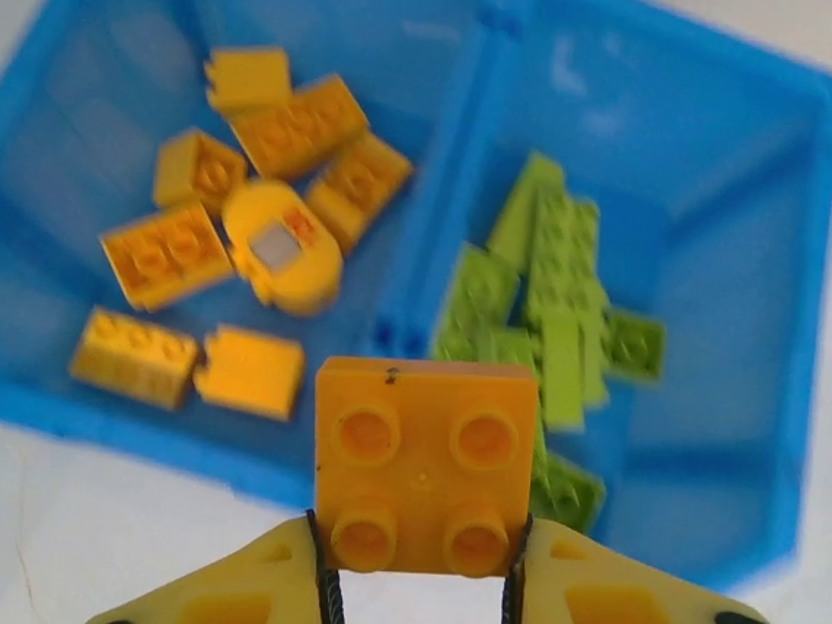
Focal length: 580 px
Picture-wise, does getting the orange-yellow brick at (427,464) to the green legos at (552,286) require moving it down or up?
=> up
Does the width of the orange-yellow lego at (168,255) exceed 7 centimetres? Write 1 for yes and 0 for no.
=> 0
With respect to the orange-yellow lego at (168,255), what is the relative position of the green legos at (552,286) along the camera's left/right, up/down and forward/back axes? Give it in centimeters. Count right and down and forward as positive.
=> [18.0, 1.3, 1.3]
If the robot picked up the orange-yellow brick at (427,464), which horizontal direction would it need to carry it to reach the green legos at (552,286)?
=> right
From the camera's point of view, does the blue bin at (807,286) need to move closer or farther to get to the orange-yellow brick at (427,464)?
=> closer
